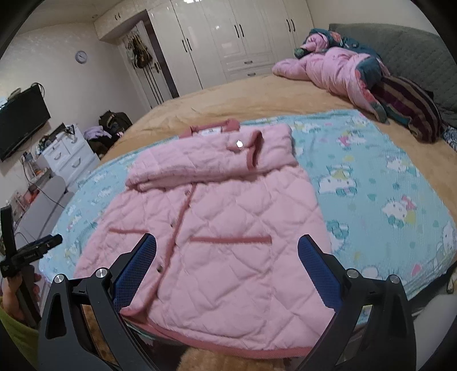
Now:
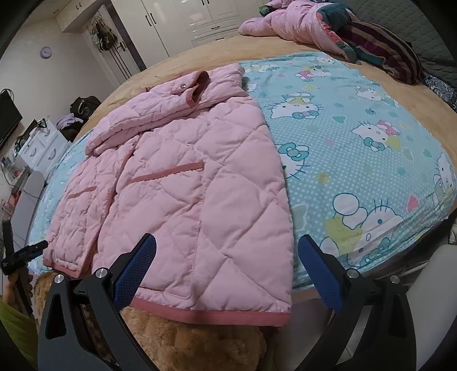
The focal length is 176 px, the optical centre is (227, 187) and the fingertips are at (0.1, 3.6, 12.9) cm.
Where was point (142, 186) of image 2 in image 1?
[211, 248]
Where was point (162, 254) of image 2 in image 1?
[242, 312]
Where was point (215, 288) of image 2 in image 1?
[285, 335]
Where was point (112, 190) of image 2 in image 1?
[172, 242]
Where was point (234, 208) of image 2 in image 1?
[302, 281]
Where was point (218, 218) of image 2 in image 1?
[289, 288]
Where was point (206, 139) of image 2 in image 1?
[273, 215]
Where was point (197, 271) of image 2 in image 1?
[272, 324]
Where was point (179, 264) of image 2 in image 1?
[258, 320]
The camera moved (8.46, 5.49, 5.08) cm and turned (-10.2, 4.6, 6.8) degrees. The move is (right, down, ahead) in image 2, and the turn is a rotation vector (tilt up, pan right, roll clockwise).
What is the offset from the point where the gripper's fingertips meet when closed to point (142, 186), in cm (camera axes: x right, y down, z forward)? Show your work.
Same point in image 1: (211, 248)
Lens distortion: too large to triangulate
Depth: about 23.5 cm
Right of the camera: about -12.3 cm
Down from the camera: about -0.2 cm
Offset = (right, down, depth) - fingertips = (-12.3, -0.2, 23.5) - (0.1, 3.6, 12.9) = (-12.4, -3.8, 10.6) cm
Between the fingers? no
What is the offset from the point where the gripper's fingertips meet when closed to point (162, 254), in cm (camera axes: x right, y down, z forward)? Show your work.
Same point in image 1: (242, 312)
Lens distortion: too large to triangulate
Depth: about 15.8 cm
Right of the camera: about -6.5 cm
Down from the camera: about 6.6 cm
Offset = (right, down, depth) - fingertips = (-6.5, 6.6, 15.8) - (0.1, 3.6, 12.9) = (-6.6, 3.0, 2.9) cm
Between the fingers? no
